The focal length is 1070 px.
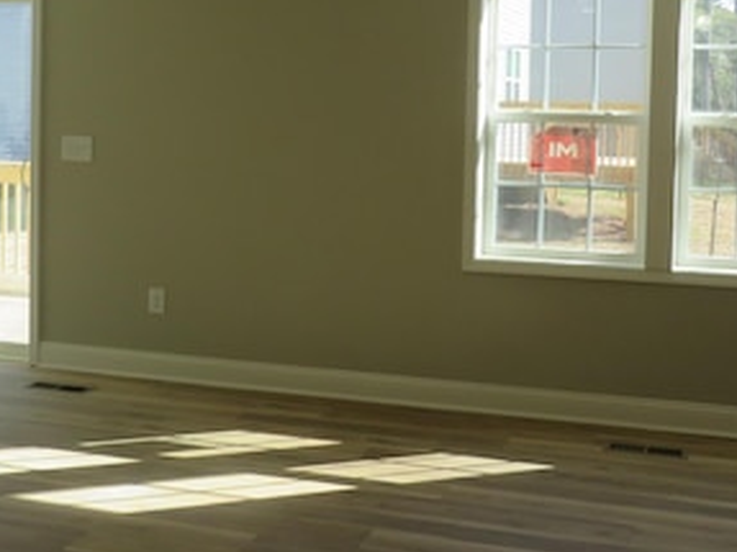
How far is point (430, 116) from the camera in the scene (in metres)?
4.96

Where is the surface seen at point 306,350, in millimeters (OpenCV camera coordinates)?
(-301, 356, 5312)

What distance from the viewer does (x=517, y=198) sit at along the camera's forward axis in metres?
5.03

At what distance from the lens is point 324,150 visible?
5.14 m

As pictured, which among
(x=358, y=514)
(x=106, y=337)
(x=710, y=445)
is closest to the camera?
(x=358, y=514)

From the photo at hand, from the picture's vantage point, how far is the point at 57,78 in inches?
218

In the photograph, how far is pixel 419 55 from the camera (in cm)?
494

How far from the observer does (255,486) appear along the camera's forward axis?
4058 mm

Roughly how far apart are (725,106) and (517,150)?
954 mm

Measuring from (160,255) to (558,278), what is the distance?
2.02 metres

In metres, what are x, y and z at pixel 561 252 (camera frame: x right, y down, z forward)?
(0.90, -0.11, 4.99)

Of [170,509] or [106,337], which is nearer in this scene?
[170,509]

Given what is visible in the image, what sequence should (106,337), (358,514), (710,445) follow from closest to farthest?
(358,514), (710,445), (106,337)

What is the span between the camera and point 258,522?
3728mm

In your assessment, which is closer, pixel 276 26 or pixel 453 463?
pixel 453 463

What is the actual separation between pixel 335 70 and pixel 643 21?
1.46 m

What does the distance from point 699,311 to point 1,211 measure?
148 inches

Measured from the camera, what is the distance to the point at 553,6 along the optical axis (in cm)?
486

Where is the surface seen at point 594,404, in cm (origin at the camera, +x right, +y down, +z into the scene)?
(103, 57, 492)

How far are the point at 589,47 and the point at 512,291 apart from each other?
1.18 m

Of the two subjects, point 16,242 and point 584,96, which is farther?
point 16,242

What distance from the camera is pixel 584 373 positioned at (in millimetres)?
4925

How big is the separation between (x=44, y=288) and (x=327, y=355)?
161 centimetres
